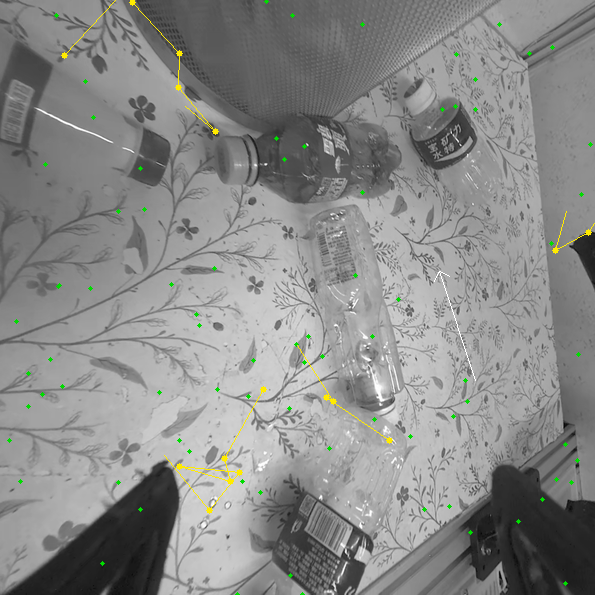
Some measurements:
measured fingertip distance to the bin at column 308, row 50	20.7cm
